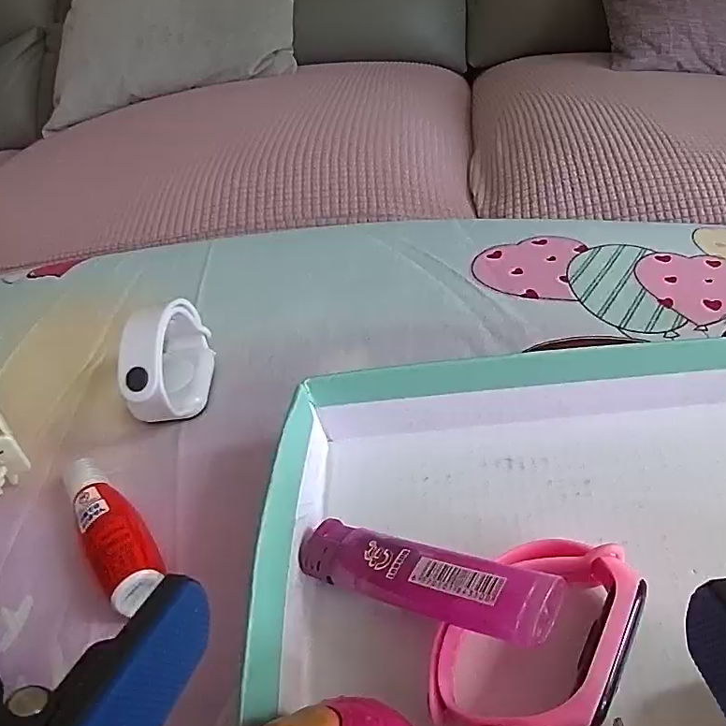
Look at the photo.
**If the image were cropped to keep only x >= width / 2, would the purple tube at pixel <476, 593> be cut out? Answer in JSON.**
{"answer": "no"}

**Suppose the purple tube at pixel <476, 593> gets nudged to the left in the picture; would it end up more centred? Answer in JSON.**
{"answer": "yes"}

